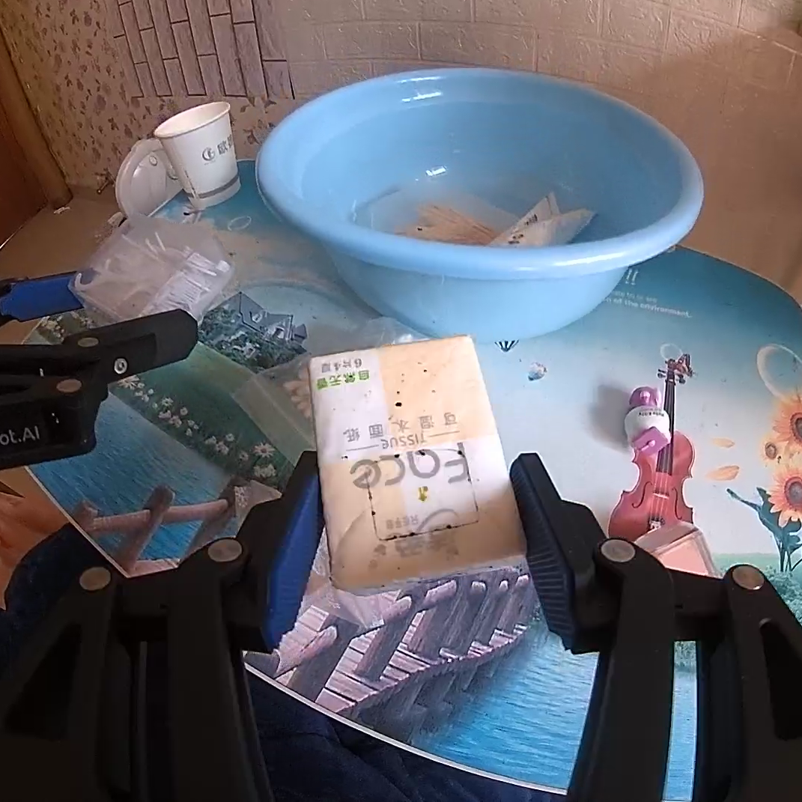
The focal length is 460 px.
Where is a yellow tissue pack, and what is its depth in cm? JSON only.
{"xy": [411, 458], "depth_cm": 10.4}
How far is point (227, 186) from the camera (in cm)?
38.1
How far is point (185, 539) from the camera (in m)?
0.187
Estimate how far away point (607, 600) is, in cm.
6.5
